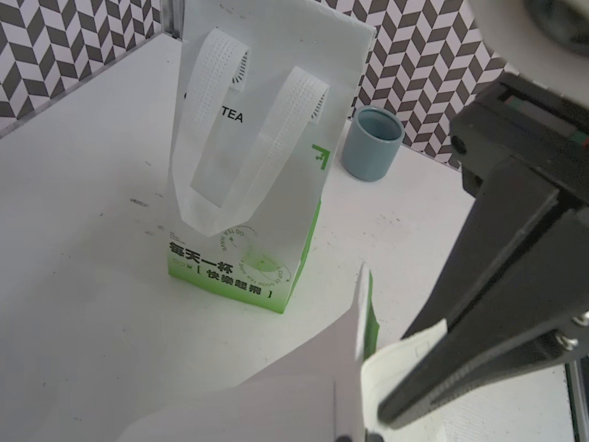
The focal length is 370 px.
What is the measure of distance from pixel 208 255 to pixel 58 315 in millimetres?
139

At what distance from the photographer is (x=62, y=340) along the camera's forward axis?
0.344 meters

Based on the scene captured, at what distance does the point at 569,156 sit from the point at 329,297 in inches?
13.08

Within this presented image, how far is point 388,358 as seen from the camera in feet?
0.347

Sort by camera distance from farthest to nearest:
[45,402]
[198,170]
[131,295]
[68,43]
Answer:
[68,43]
[131,295]
[45,402]
[198,170]

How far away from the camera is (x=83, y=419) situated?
310 millimetres

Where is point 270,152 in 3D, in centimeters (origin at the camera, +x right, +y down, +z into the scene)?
(-1.3, -4.4, 27.2)

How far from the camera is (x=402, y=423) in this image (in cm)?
10.8

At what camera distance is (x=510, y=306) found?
0.094m

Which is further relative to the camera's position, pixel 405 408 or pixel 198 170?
pixel 198 170

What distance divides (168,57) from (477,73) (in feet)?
1.607

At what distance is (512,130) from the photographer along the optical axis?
0.109m

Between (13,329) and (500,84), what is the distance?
39.6 centimetres

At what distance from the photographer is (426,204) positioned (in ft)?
1.766

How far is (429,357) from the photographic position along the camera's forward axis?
10.3 cm

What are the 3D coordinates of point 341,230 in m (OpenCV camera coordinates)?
(0.066, 0.013, 0.476)

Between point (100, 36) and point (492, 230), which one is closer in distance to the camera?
point (492, 230)
